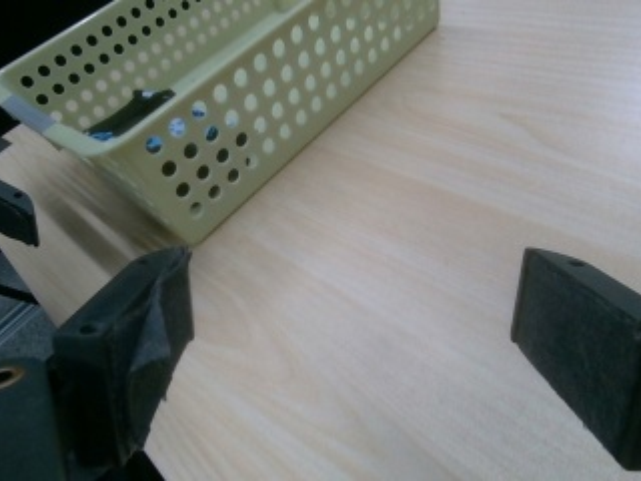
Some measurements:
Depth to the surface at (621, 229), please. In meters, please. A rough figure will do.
The camera is 0.19 meters from the surface at (621, 229).

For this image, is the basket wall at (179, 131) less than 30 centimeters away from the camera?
yes

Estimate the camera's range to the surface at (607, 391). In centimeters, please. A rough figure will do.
7 centimeters, roughly.

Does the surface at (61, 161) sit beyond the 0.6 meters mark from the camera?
no

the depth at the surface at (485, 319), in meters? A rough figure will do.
It's roughly 0.18 meters from the lens.

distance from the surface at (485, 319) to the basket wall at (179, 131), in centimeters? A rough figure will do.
Roughly 17 centimeters in a straight line.

